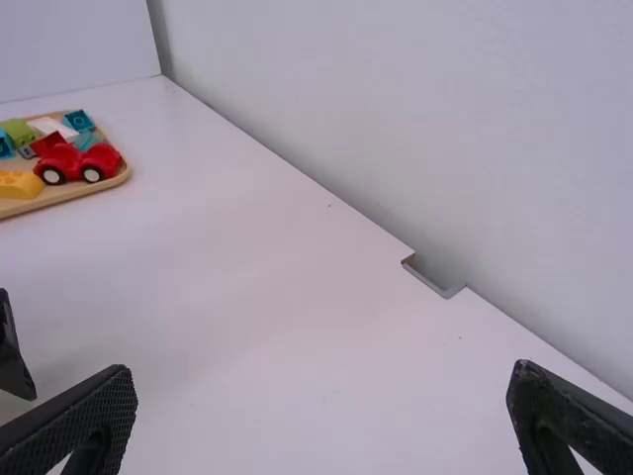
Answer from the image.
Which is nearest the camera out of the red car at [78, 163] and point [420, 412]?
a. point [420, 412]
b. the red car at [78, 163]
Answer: a.
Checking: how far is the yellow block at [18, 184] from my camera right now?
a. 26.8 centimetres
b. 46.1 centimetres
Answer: b.
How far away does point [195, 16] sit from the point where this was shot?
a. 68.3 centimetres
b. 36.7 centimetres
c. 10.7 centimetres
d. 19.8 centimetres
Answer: a.
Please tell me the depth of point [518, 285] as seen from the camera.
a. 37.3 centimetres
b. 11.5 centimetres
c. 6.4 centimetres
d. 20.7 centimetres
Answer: a.
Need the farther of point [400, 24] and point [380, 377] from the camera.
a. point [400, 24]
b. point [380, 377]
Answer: a.
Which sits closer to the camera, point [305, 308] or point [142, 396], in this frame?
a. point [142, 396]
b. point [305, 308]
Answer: a.
